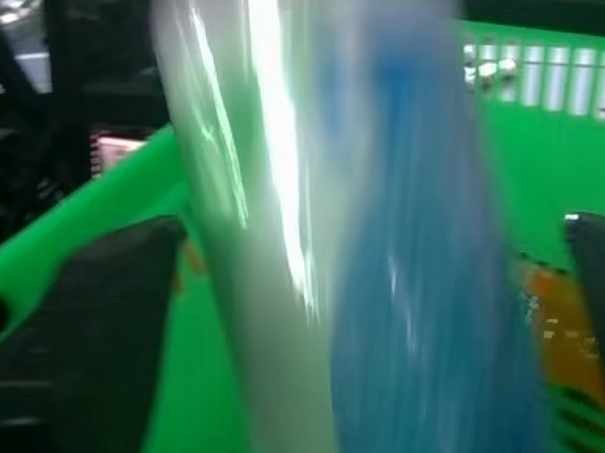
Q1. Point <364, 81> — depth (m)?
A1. I'd say 0.098 m.

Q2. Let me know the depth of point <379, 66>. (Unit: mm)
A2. It's roughly 100 mm from the lens.

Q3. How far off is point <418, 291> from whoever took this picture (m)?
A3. I'd say 0.091 m.

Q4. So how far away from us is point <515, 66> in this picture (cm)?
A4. The depth is 26.6 cm.

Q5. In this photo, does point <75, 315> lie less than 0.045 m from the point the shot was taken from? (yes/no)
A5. no

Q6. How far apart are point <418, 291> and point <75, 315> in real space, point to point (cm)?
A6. I get 4.7 cm.

